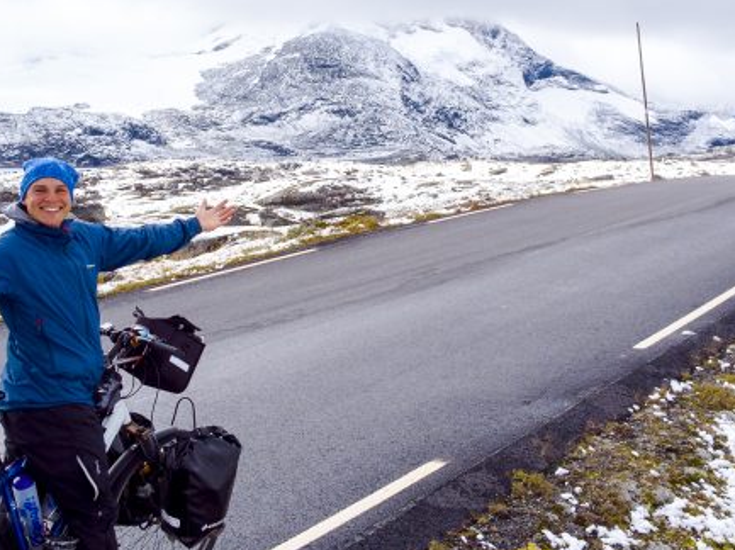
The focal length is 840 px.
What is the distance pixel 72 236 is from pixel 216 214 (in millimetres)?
1048

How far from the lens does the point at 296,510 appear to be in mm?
6385

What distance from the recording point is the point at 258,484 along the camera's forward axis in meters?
6.80

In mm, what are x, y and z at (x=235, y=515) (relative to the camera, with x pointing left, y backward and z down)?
(939, -6349, 1681)

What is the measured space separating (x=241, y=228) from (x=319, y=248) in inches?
220

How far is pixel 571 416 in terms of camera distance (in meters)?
7.97

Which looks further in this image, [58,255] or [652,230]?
[652,230]

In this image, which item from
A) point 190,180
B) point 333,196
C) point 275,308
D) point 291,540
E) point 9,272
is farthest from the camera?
point 190,180

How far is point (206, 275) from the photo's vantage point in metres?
15.5

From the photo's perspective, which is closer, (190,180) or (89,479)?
(89,479)

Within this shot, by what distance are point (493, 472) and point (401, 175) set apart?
3591cm

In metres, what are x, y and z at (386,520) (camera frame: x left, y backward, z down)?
(-0.14, -6.21, 1.69)

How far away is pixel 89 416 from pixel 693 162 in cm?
5903

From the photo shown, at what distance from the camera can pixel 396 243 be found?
727 inches

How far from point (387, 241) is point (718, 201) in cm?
1095

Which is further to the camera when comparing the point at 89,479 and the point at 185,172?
the point at 185,172

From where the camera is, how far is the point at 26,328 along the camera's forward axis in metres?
4.59

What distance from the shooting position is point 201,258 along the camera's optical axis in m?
18.3

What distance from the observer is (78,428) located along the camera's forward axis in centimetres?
470

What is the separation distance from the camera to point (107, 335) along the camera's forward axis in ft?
16.9

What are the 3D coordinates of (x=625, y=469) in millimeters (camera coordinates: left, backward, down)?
(-2099, -6990, 1538)

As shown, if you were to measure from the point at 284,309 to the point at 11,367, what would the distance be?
7.91m

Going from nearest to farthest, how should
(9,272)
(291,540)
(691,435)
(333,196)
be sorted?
(9,272), (291,540), (691,435), (333,196)
